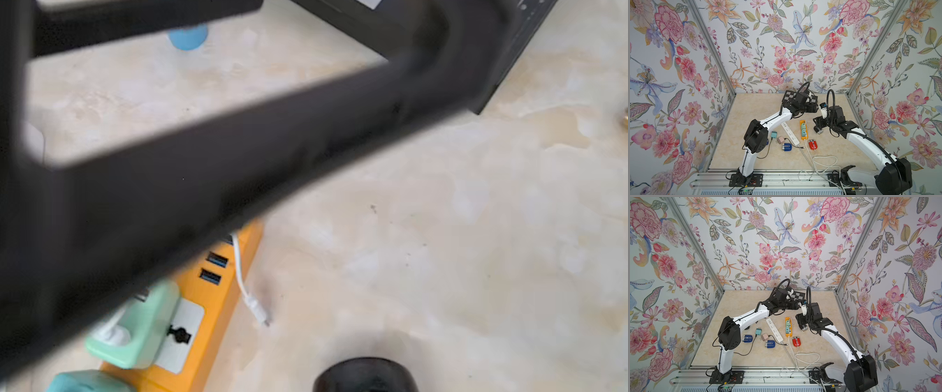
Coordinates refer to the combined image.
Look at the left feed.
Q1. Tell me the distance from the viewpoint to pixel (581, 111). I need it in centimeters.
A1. That's 32.3 centimeters.

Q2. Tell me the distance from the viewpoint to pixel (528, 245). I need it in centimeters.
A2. That's 29.4 centimeters.

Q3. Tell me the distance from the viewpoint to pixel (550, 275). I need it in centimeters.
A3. That's 28.8 centimeters.

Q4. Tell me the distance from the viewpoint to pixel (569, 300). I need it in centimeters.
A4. That's 28.4 centimeters.

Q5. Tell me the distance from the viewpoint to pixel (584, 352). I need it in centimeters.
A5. That's 27.5 centimeters.

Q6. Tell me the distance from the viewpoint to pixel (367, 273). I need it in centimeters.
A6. That's 28.8 centimeters.

